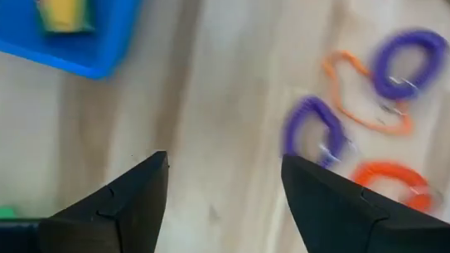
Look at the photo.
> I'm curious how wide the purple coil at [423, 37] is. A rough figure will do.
4 cm
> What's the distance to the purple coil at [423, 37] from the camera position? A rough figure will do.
18 cm
